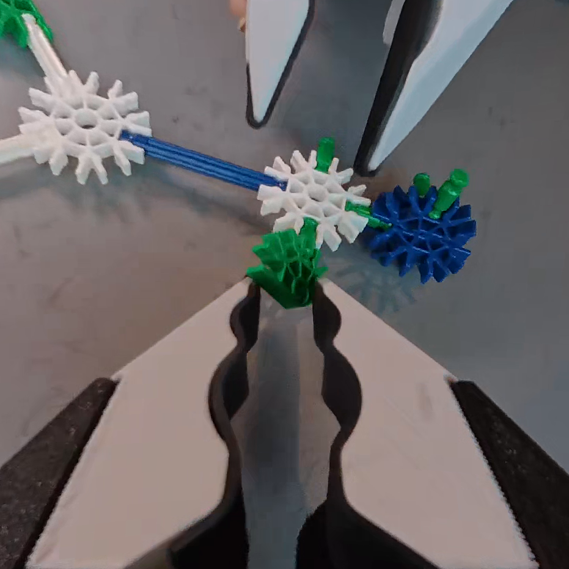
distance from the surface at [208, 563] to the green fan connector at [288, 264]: 89 mm
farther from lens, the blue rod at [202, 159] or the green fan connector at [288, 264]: the blue rod
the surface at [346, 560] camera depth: 71 mm
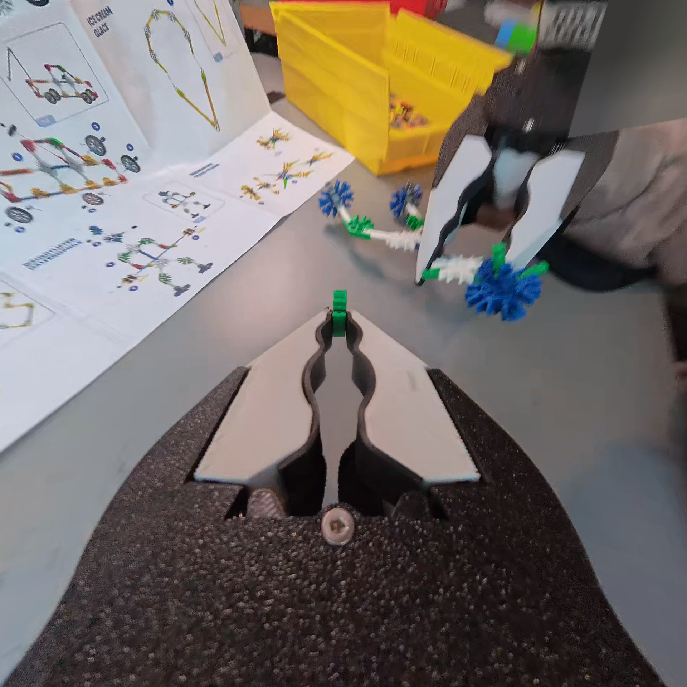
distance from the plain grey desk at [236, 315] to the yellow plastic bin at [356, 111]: 303 mm
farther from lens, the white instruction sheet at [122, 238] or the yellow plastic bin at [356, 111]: the yellow plastic bin
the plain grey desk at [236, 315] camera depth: 236 mm
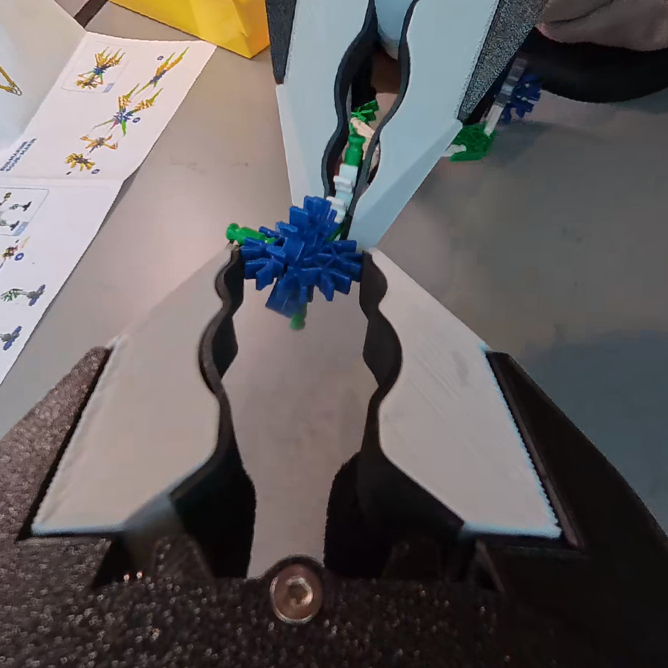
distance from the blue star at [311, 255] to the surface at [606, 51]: 253 mm
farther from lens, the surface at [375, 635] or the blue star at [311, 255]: the blue star at [311, 255]
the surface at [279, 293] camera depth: 139 mm
